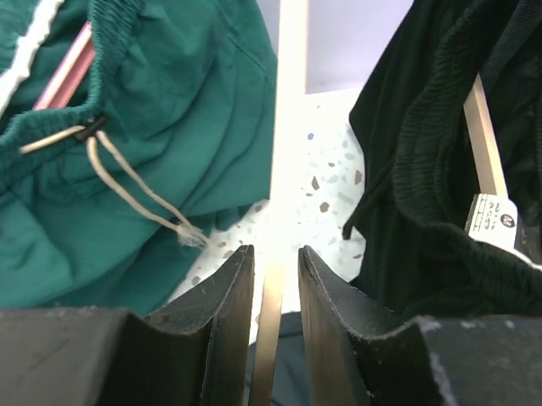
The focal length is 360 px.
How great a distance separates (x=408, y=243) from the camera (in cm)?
33.4

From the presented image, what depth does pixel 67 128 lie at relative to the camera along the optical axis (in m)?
0.228

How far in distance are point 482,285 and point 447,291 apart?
52mm

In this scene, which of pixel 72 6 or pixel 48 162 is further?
pixel 72 6

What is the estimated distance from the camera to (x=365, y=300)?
0.087 meters

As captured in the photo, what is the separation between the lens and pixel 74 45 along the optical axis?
0.258 m

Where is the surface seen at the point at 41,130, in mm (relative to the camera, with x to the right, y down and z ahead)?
(-138, -43, 214)

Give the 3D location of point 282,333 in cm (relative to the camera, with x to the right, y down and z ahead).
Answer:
(1.6, 18.3, 49.0)

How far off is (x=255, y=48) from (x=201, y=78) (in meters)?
0.131

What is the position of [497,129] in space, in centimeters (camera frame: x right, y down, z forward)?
(15.3, -4.9, 23.4)

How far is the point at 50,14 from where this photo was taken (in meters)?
0.249

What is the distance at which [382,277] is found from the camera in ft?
1.100

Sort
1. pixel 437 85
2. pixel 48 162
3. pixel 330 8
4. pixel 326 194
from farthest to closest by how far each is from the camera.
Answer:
pixel 326 194
pixel 330 8
pixel 48 162
pixel 437 85

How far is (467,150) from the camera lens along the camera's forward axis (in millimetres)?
263

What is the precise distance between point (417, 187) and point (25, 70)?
0.280 metres

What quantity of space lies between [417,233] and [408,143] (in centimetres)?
11.5

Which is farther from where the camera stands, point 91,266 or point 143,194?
point 143,194

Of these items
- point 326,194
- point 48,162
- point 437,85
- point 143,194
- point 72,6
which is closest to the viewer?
point 437,85

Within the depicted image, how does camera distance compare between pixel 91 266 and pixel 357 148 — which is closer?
pixel 91 266

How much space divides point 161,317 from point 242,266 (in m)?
0.043

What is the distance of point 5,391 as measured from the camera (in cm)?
3.1

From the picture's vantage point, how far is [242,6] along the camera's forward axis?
425 millimetres

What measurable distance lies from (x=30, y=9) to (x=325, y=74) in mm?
483
